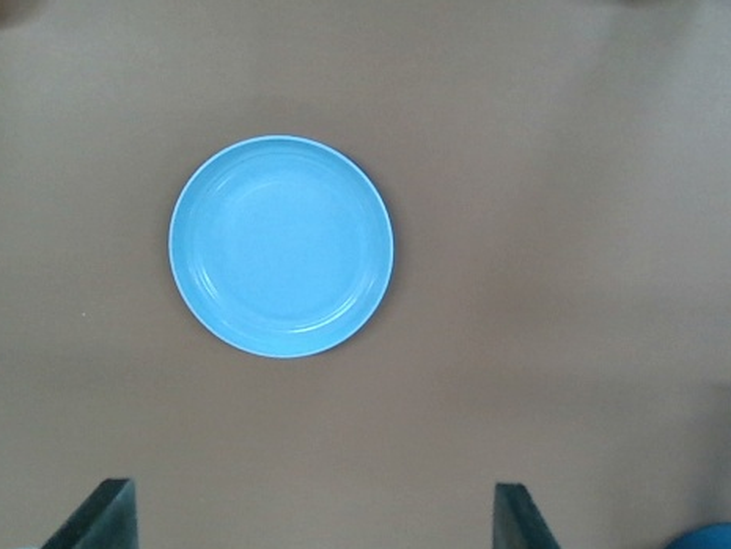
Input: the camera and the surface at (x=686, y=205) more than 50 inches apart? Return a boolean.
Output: False
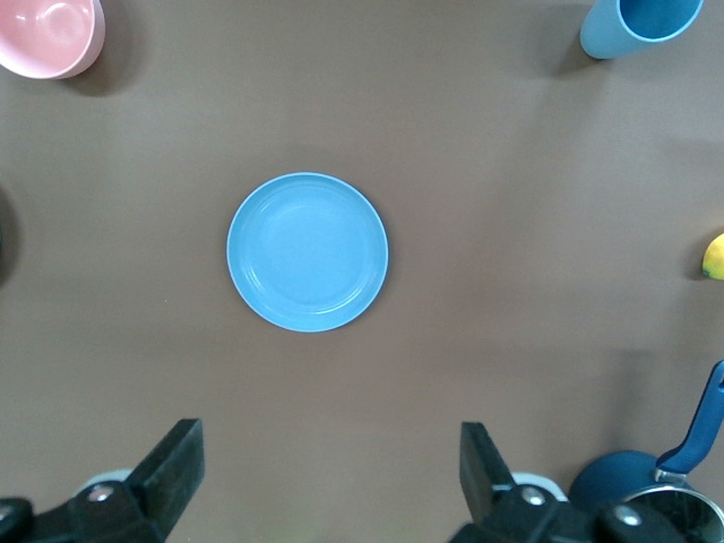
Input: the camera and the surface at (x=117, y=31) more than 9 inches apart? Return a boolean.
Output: True
